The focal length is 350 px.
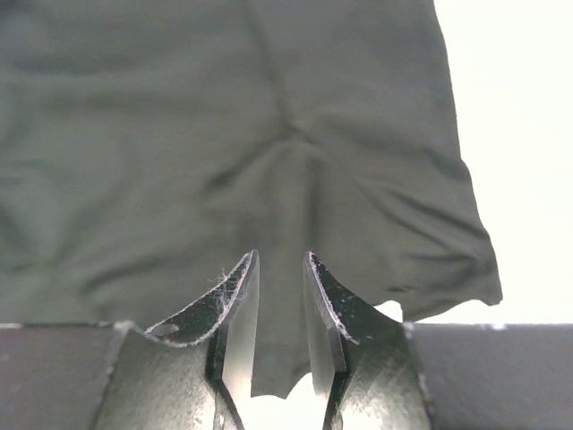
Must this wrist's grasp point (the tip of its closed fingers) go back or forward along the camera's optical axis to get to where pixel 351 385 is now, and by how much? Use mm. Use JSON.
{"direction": "back", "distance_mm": 95}

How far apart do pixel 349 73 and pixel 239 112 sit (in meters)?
0.08

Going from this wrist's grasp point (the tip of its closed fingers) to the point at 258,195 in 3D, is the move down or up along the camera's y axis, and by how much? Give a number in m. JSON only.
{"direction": "up", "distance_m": 0.035}

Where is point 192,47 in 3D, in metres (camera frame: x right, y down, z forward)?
(-0.056, -0.103, 0.212)

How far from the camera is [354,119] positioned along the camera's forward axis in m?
0.24

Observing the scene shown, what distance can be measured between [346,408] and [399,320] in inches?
10.21

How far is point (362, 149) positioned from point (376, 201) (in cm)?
4.2

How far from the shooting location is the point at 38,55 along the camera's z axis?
199 millimetres

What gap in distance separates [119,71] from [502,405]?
0.779 feet

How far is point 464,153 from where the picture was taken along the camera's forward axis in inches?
10.49

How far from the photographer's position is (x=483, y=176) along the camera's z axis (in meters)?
0.28

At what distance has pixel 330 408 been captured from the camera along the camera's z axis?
0.239 feet

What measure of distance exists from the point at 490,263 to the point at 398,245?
3.63 inches

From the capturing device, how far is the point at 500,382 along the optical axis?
1.22 inches

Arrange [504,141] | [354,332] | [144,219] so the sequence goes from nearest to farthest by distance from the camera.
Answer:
[354,332] < [144,219] < [504,141]

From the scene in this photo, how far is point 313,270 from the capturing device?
0.12 m

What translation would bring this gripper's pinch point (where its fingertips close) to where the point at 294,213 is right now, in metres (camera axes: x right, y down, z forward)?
(0.009, -0.022, 0.106)

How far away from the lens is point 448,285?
301 millimetres

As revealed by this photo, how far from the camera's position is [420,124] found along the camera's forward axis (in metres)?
0.25

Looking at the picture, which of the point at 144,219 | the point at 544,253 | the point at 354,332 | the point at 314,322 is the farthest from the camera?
the point at 544,253

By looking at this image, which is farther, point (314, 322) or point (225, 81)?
point (225, 81)

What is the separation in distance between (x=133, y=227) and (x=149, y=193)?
26 mm

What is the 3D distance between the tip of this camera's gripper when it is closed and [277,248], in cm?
11.2

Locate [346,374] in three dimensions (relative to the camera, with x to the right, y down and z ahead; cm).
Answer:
(1.0, 2.5, 5.4)

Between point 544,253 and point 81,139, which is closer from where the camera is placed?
point 81,139

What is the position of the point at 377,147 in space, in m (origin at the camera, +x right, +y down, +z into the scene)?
(0.067, -0.049, 0.252)
